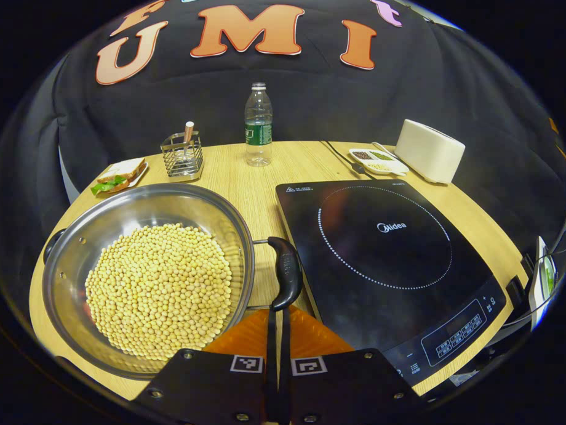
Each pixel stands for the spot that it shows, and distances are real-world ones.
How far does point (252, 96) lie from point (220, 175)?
0.214 m

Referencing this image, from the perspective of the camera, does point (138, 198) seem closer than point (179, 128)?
Yes

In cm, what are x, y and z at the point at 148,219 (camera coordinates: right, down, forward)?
(-20.0, 1.1, 24.4)

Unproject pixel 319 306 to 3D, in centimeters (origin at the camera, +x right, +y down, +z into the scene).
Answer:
(3.1, 8.8, 14.4)

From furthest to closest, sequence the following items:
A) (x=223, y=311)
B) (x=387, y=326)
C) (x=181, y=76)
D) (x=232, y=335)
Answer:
(x=181, y=76), (x=223, y=311), (x=387, y=326), (x=232, y=335)

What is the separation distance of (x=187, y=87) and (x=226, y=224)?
606mm

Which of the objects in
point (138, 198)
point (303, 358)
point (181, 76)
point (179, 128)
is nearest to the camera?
point (303, 358)

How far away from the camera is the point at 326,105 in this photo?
0.606 m

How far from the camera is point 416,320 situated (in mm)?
121

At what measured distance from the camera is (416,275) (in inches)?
6.34

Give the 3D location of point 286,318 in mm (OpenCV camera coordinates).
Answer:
(3, 79, 112)

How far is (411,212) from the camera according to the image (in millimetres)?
244

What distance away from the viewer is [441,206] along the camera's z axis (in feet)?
1.105

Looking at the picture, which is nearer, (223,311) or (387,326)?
(387,326)

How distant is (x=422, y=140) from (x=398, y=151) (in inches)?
4.43

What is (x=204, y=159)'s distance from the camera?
47.8cm

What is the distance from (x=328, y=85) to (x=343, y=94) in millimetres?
69

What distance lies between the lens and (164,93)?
0.459 metres

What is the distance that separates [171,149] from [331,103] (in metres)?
0.571

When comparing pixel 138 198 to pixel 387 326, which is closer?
pixel 387 326

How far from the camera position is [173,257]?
213 millimetres

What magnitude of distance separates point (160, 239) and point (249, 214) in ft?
0.474

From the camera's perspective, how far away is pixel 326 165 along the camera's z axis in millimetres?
463
